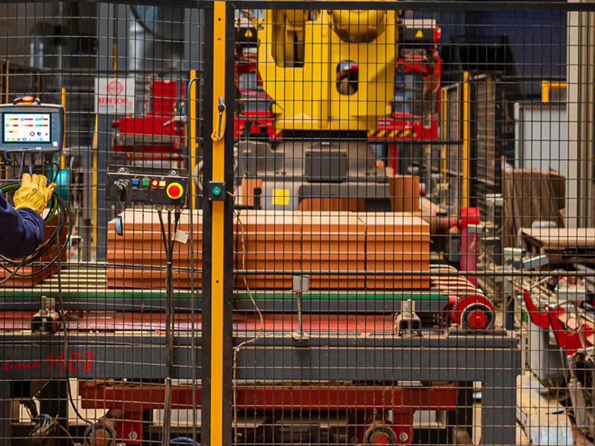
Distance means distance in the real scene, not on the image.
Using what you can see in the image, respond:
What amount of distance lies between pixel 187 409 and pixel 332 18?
211 cm

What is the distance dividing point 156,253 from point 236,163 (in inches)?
20.1

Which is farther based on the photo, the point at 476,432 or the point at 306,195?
the point at 476,432

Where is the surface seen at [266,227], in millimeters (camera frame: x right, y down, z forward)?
(-128, 14, 4672)

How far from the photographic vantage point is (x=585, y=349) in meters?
5.37

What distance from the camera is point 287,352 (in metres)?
4.61

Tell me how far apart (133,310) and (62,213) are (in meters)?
0.54

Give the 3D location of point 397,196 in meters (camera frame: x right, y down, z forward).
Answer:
(0.55, -0.15, 6.22)

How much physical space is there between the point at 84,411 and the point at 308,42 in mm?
2463

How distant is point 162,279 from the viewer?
4801 millimetres

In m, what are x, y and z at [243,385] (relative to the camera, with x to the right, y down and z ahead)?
(-0.22, 0.66, 4.70)

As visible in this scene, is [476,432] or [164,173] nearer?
[164,173]

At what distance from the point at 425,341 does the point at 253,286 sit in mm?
756

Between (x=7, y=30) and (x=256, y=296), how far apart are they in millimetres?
8303

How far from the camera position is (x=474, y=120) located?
9026 mm

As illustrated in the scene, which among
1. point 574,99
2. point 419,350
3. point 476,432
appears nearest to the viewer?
point 419,350

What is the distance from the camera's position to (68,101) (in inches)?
484

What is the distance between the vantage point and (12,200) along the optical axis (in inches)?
174

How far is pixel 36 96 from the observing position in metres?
4.81

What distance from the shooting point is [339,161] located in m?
5.46

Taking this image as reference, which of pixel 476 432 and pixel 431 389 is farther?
pixel 476 432

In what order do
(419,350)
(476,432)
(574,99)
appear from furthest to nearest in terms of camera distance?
(574,99) > (476,432) > (419,350)

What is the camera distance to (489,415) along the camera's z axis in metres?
4.64
